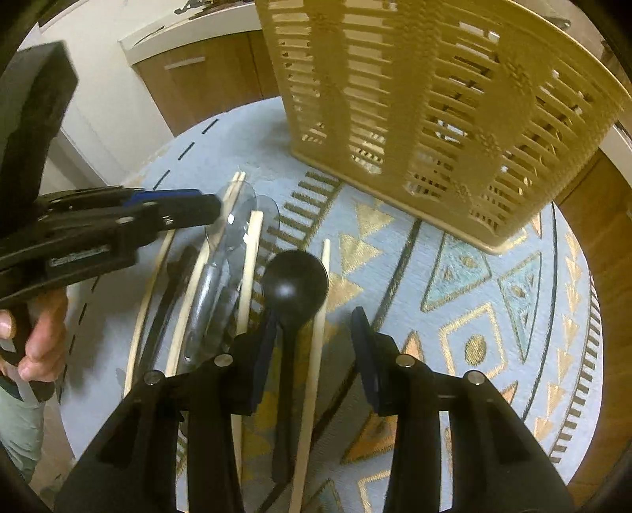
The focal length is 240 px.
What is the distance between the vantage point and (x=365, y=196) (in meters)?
0.164

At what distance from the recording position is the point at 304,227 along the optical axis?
0.159 m

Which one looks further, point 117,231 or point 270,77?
point 270,77

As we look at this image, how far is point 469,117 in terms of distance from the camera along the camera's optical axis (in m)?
0.075

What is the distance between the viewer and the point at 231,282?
0.148 m

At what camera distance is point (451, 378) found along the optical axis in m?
0.068

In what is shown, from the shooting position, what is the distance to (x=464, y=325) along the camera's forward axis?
122mm

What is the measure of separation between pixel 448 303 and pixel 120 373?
239 millimetres

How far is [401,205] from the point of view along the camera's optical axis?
0.154 metres

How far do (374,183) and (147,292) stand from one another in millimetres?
183

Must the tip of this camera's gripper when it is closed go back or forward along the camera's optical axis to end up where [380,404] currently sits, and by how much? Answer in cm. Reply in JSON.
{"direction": "back", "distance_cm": 6.5}

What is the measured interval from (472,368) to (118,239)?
0.184 meters

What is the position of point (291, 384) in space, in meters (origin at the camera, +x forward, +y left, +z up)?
(0.120, 0.013, -0.070)

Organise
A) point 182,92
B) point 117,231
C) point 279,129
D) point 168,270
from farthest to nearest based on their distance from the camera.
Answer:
point 182,92, point 279,129, point 168,270, point 117,231

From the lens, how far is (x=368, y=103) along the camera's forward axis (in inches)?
4.03

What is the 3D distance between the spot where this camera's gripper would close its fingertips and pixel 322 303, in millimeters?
12

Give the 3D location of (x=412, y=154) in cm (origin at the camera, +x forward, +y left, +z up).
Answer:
(11.5, -5.3, 5.5)

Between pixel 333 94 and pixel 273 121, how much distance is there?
12.3 centimetres

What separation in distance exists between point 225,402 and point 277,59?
167 mm

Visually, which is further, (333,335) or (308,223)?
(308,223)

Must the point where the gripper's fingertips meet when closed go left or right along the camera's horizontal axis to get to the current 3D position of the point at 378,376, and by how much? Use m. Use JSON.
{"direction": "right", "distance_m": 0.020}

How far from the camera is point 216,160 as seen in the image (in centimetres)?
19.9

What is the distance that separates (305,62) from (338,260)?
118 millimetres

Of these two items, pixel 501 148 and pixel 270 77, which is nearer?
pixel 501 148

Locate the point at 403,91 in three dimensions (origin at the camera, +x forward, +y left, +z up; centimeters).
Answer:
(8.5, -4.0, 7.4)

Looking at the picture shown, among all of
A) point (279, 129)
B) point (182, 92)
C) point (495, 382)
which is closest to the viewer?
point (495, 382)

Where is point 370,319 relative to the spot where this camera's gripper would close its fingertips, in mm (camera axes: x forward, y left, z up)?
(2, -30, 2)
